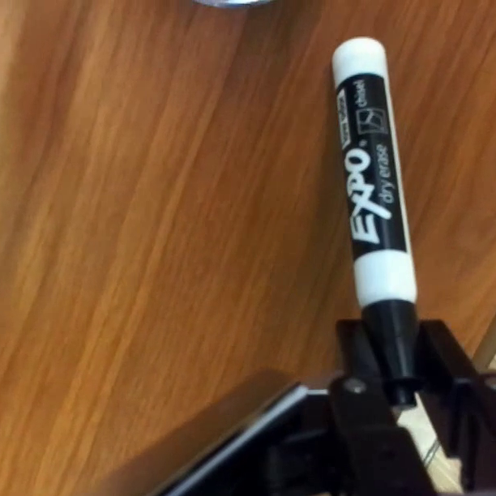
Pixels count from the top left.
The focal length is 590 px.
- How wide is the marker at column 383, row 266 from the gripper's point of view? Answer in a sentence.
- The marker at column 383, row 266 is approximately 1.6 cm in width.
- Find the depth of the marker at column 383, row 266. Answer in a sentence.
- The camera is separated from the marker at column 383, row 266 by 16.7 cm.
